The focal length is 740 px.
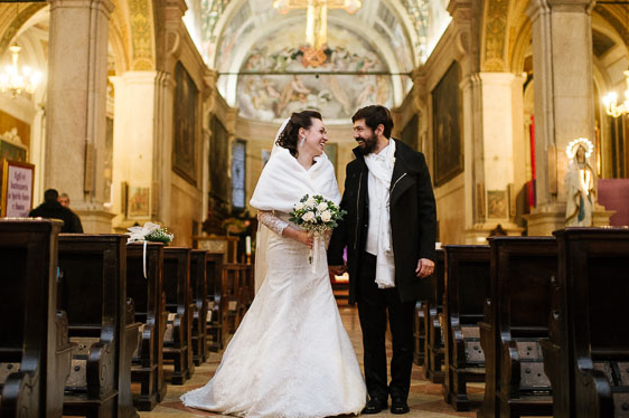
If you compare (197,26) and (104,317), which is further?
(197,26)

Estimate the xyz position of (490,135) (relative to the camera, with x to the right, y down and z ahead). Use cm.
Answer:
(359, -149, 1513)

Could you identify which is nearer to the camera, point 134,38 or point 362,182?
point 362,182

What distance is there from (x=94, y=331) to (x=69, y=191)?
6.52 metres

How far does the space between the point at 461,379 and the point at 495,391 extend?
84cm

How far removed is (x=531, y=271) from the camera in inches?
169

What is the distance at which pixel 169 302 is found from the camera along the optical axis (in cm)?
655

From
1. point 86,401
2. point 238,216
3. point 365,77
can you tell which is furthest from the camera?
point 365,77

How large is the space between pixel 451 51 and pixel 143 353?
14038 millimetres

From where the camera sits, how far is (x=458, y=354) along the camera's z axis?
4.94 m

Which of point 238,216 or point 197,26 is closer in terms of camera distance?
point 197,26

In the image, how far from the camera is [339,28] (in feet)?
94.1

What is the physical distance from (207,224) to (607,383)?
18988 millimetres

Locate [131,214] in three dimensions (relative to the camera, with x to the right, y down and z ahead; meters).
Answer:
(-3.69, 0.10, 14.94)

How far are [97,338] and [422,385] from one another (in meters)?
2.80

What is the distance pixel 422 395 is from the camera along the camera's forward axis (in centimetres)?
546

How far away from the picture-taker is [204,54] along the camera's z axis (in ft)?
71.4

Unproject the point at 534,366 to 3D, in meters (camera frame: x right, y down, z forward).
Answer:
(1.18, 0.84, 4.00)

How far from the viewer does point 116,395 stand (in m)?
3.97

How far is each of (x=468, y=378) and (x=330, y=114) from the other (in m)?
25.6

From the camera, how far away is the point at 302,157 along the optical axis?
492 centimetres

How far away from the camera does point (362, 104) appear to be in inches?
1139

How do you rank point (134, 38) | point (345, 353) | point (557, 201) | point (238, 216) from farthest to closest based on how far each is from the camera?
point (238, 216), point (134, 38), point (557, 201), point (345, 353)
